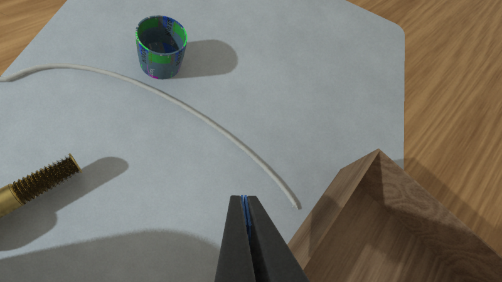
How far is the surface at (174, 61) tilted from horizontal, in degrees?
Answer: 88
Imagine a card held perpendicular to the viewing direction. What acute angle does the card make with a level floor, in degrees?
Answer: 30
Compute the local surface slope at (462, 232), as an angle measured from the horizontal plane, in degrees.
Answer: 90
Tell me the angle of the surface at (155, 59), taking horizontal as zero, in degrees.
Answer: 89
